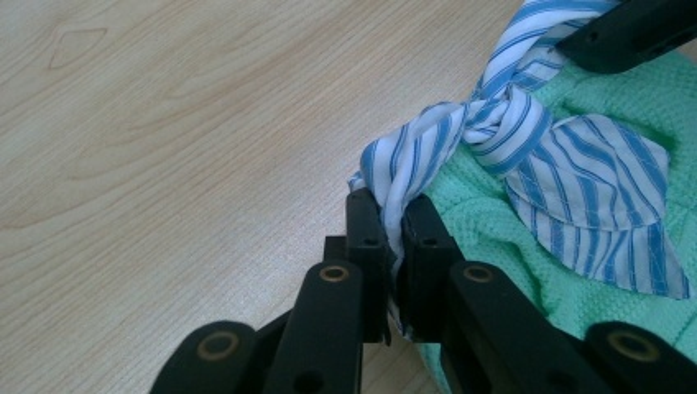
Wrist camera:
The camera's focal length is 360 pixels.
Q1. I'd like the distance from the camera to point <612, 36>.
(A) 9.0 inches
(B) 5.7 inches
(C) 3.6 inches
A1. (C)

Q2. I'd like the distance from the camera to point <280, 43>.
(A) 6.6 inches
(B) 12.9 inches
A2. (A)

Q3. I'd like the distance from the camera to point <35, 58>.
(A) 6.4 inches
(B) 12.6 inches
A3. (A)

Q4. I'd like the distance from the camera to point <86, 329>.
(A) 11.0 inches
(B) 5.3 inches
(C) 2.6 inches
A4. (B)

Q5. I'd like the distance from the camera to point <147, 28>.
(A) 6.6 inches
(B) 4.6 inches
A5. (A)

